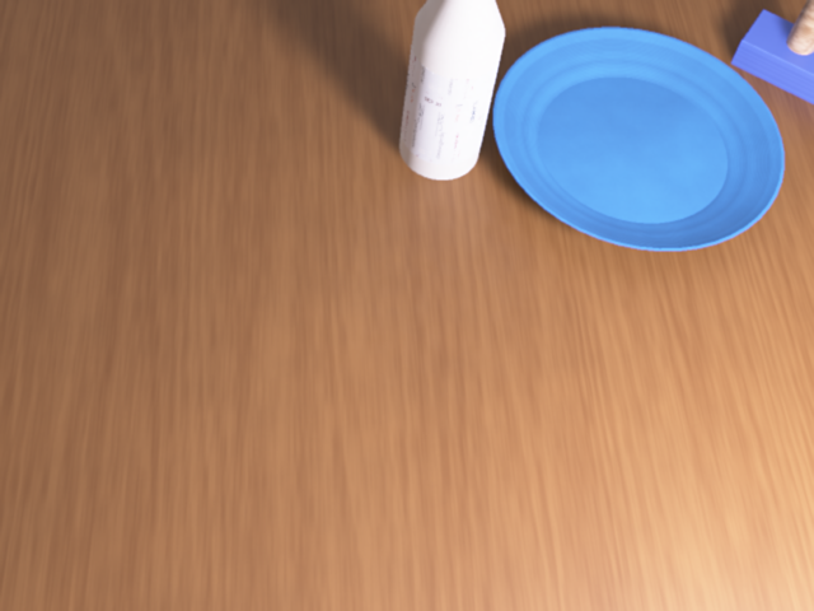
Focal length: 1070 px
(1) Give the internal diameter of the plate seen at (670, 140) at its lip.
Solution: 19 cm.
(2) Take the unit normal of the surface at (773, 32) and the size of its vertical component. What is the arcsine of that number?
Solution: 90°.
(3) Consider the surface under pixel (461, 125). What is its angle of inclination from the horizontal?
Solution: 90°.
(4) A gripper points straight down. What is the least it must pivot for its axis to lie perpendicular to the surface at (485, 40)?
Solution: 66°.
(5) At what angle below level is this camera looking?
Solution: 57°.
